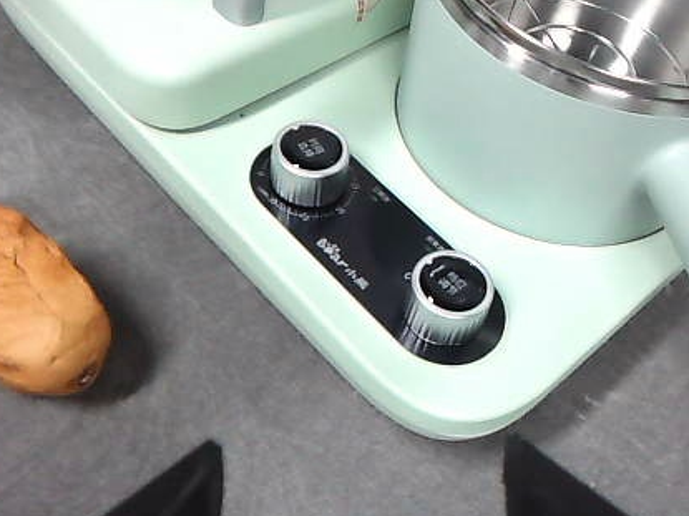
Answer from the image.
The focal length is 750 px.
[request] the depth at the spot at pixel (221, 402)?
[A] 0.328 m
[B] 0.698 m
[reply] A
[request] The spot at pixel (459, 423) or the spot at pixel (210, 141): which one is nearer the camera?
[A] the spot at pixel (459, 423)
[B] the spot at pixel (210, 141)
[reply] A
[request] depth of the spot at pixel (274, 125)
[A] 0.351 m
[B] 0.223 m
[reply] A
[request] Range to the spot at pixel (664, 467)?
[A] 0.159 m
[B] 0.698 m
[C] 0.334 m
[reply] C
[request] What is the depth value of the spot at pixel (364, 238)?
[A] 0.217 m
[B] 0.319 m
[reply] B
[request] Camera-to-spot at pixel (636, 103) range?
[A] 0.133 m
[B] 0.263 m
[reply] B
[request] How far is it from the spot at pixel (210, 141) over to the spot at pixel (364, 238)?
[A] 0.010 m
[B] 0.084 m
[C] 0.020 m
[D] 0.041 m
[reply] B
[request] distance from the spot at pixel (274, 125) to the spot at pixel (221, 402)?
[A] 0.592 m
[B] 0.129 m
[C] 0.277 m
[D] 1.268 m
[reply] B
